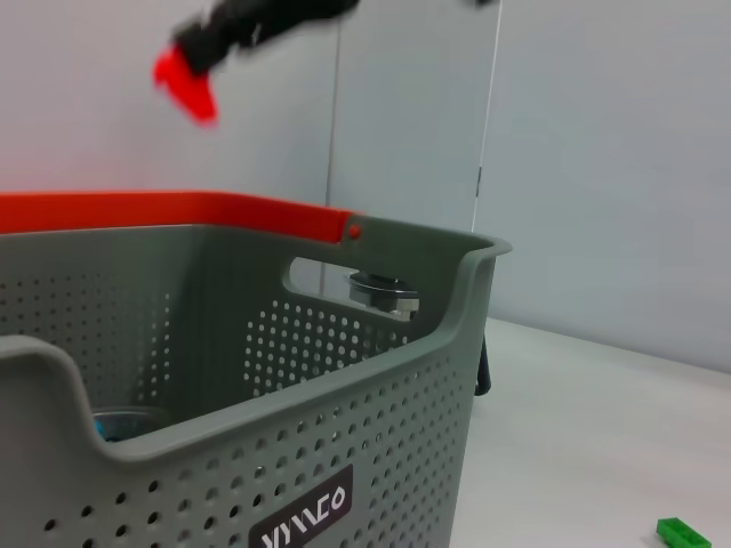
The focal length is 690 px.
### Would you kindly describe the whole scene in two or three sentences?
A grey plastic basket with rows of small holes and a red handle fills much of the left side, and something round sits inside it. Behind it are plain pale panels, and a small green object lies on the white surface at the lower right. A blurry dark shape with a red tip hangs in the air near the top.

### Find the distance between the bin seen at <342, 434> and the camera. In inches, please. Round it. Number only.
11

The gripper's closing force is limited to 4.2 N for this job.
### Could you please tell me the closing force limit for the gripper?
4.2 N

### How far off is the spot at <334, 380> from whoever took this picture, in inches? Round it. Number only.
10

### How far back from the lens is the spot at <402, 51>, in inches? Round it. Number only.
28

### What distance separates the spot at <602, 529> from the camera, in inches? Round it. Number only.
18

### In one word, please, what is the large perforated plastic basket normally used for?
Storage

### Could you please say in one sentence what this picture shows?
A grey perforated plastic basket with a red handle stands on a white surface, with a small green object off to the right.

